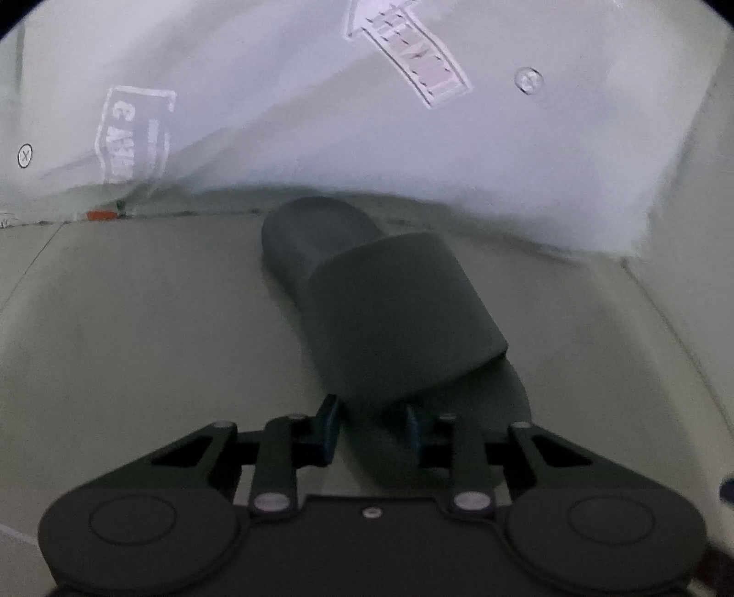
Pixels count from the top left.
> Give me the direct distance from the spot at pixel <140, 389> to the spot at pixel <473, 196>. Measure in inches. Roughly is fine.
14in
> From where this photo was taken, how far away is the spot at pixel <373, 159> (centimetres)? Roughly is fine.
31cm
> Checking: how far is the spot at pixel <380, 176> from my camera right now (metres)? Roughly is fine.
0.33m
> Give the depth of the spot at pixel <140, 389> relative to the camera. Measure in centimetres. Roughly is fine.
16cm
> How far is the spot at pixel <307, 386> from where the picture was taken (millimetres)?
187mm
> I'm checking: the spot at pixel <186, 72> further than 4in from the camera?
yes
